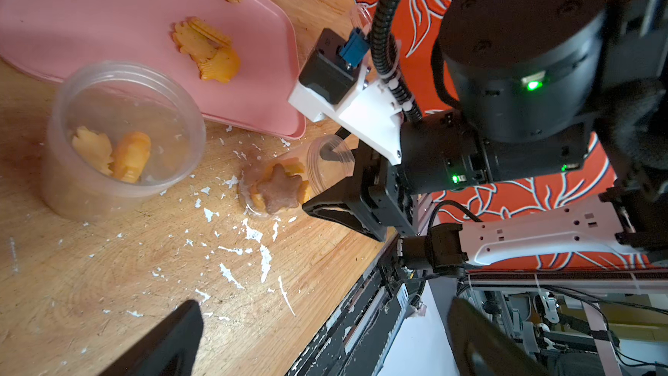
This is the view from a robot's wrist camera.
Q1. How far left or right of the fingertips is the pink tray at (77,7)?
A1. My estimate is 215 mm left.

Q2. How far does the hand need to go straight ahead to be even with the pink tray?
A2. 195 mm forward.

